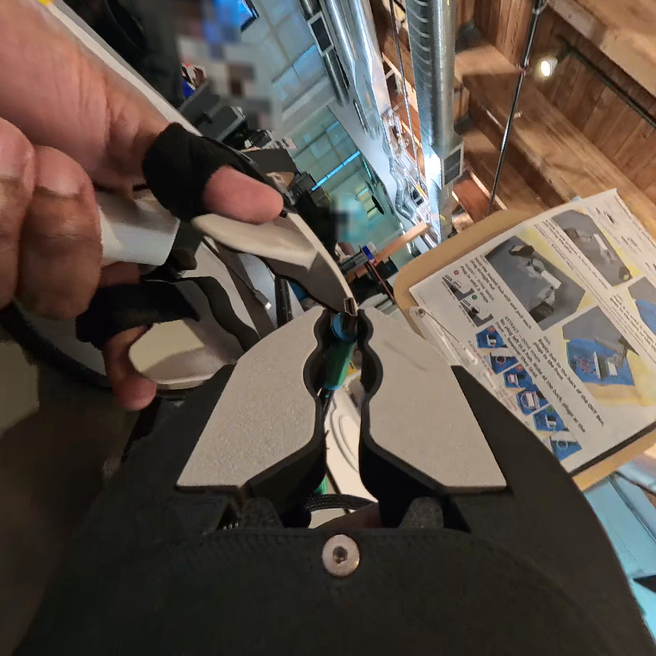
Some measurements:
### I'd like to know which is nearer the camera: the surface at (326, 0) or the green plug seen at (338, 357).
The green plug seen at (338, 357).

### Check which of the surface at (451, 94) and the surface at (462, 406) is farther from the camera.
The surface at (451, 94).

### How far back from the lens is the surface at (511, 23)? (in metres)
2.891 metres.

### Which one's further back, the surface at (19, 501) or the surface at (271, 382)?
The surface at (19, 501).

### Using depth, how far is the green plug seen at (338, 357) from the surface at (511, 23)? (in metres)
4.260 metres.

